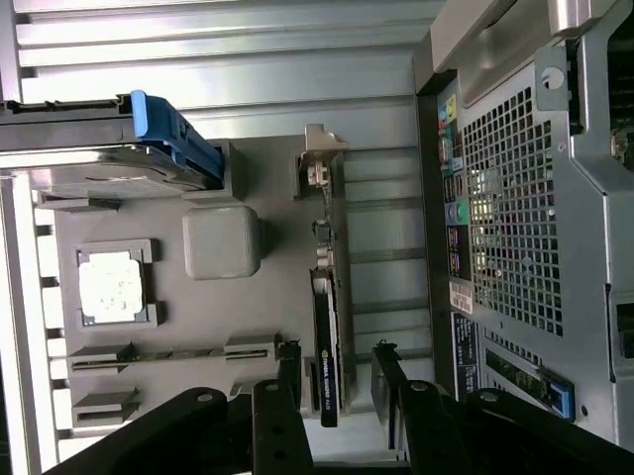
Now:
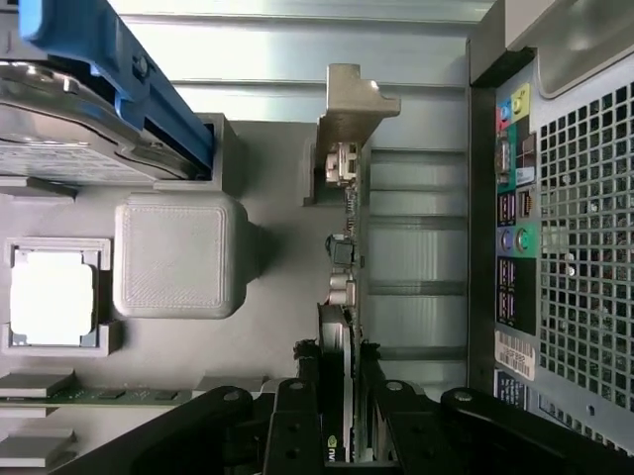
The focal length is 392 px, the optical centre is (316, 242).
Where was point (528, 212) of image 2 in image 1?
[461, 191]
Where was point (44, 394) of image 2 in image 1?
[114, 357]
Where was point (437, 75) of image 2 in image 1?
[391, 86]
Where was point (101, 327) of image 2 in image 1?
[149, 305]
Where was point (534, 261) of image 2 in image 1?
[467, 227]
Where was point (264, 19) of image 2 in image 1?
[250, 53]
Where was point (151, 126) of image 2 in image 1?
[188, 162]
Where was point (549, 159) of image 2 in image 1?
[469, 152]
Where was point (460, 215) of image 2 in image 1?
[417, 196]
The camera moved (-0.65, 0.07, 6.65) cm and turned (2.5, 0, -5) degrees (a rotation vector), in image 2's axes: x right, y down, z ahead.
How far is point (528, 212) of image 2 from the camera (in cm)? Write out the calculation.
Match in image 1: (461, 191)
Lens distortion: small
Without the rotation = (461, 191) rotated by (-2.5, 0, 5) degrees = (464, 221)
Disparity in x = 464 − 528 = -64 px
Pixels from centre = 464 − 316 = 148 px
Depth = (focal length × move right − pixels from centre × move ahead) ÷ disparity = (392 × (-0.65) − 148 × 6.65) ÷ (-64) = (-254.8 − 984.2) ÷ (-64) = -1239 ÷ (-64) = 19.4 cm
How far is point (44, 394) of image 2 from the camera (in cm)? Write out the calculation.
Match in image 1: (114, 357)
Lens distortion: small
Without the rotation = (114, 357) rotated by (-2.5, 0, 5) degrees = (101, 357)
Disparity in x = 101 − 44 = 57 px
Pixels from centre = 101 − 316 = -215 px
Depth = (focal length × move right − pixels from centre × move ahead) ÷ disparity = (392 × (-0.65) − (-215) × 6.65) ÷ 57 = (-254.8 − (-1429.75)) ÷ 57 = 1174.95 ÷ 57 = 20.6 cm
